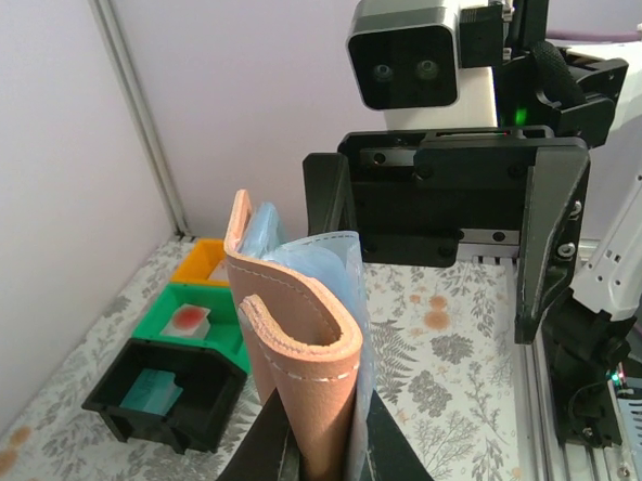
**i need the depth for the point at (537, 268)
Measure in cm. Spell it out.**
Sixteen centimetres.

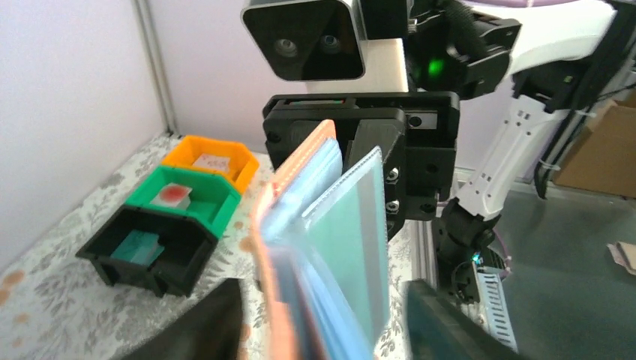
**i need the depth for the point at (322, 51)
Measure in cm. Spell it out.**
Thirteen centimetres.

